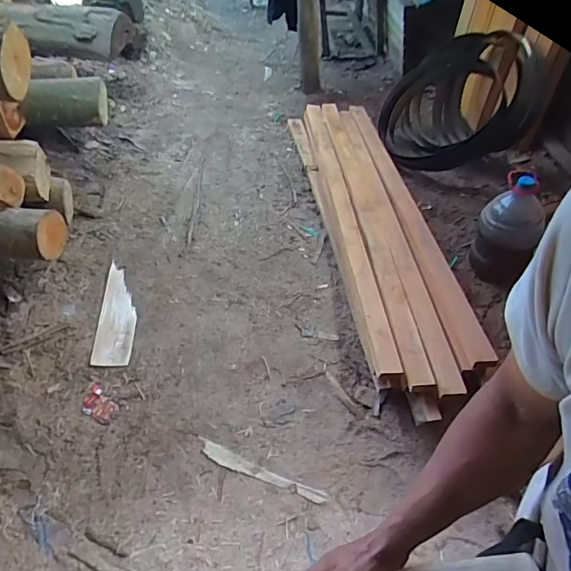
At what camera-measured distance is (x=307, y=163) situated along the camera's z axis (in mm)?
2451

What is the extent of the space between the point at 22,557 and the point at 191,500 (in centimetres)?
49.6

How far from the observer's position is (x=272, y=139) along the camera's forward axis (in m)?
2.71

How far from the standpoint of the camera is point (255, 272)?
196.4 cm

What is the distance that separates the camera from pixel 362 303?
170.8 cm

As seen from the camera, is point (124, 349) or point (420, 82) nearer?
point (124, 349)

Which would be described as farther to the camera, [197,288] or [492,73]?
[492,73]

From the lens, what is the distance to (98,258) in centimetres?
200.5

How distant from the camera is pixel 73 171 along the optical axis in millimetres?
2266

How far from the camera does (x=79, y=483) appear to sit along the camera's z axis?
1.49 m

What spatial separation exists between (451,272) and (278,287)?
71.3 cm

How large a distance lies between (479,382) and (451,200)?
101.4 cm

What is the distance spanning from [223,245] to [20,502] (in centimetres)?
118.4

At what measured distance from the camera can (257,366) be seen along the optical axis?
1725mm

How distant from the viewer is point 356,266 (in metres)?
1.85

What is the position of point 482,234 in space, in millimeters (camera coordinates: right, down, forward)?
(737, -192, 1739)

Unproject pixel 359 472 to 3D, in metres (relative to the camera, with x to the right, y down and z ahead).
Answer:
(0.241, 0.604, 1.507)

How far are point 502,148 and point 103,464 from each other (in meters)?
2.18

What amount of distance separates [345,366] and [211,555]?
29.52 inches

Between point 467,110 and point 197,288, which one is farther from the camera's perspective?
point 467,110

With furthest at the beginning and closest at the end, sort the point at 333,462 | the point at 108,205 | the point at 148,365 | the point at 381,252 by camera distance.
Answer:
the point at 108,205 > the point at 381,252 > the point at 148,365 > the point at 333,462

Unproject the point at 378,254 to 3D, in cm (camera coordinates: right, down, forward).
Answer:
(37.7, -12.8, 189.5)

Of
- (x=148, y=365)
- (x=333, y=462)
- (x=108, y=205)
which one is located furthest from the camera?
(x=108, y=205)
